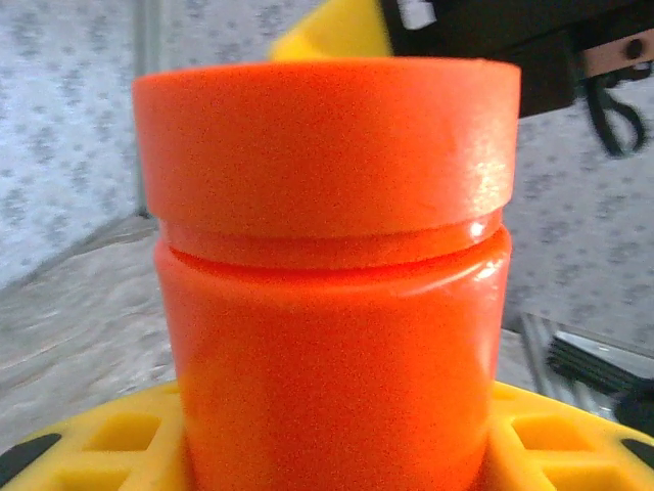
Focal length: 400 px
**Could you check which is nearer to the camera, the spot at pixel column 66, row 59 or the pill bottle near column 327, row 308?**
The pill bottle near column 327, row 308 is closest.

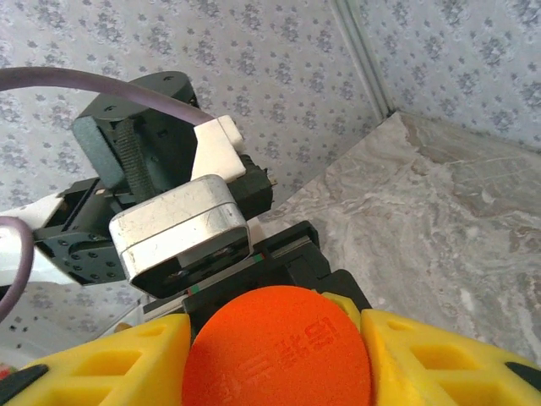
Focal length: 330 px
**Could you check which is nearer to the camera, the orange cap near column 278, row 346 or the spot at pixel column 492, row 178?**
The orange cap near column 278, row 346 is closest.

